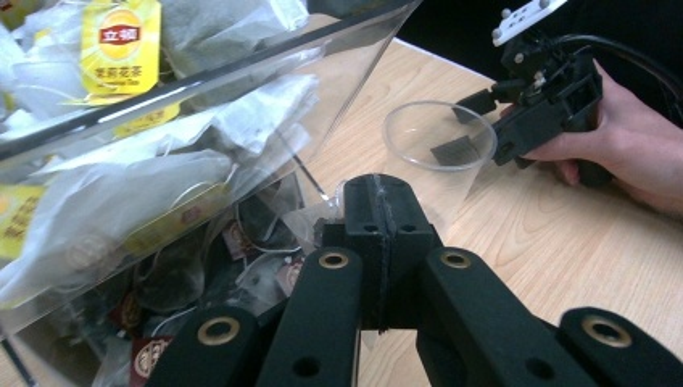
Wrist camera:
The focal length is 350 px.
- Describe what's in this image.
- A black gripper is over a light wood table beside a clear container of tea bags, with a clear plastic cup nearby and a person's hand on another black gripper at the right.
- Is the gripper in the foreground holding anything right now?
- It doesn't look like it, its fingers appear closed with nothing visible between them.
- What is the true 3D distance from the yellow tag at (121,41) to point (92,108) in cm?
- 2.5 cm
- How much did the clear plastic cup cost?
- Can't tell the cup's price from a photo.
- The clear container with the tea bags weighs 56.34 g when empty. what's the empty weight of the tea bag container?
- It's 56.34 g.
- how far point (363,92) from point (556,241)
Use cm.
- 25.6 cm
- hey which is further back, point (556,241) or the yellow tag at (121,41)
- Point (556,241)
